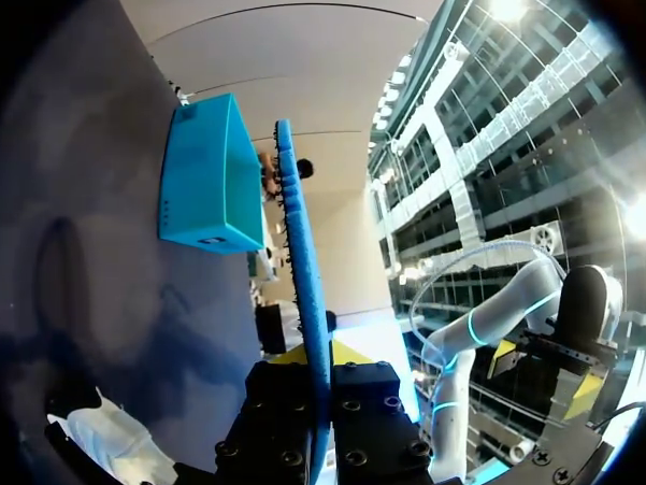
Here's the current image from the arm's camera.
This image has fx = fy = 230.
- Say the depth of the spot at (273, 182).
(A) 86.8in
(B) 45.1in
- A
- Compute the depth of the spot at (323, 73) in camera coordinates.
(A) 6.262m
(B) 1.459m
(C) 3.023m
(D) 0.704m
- B
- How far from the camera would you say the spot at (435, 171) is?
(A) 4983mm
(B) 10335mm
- A
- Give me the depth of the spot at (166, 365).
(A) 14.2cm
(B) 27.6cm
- B
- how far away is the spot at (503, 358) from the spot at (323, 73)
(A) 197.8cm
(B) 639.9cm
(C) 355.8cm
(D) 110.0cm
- A
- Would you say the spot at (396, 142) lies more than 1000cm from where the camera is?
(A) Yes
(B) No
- B
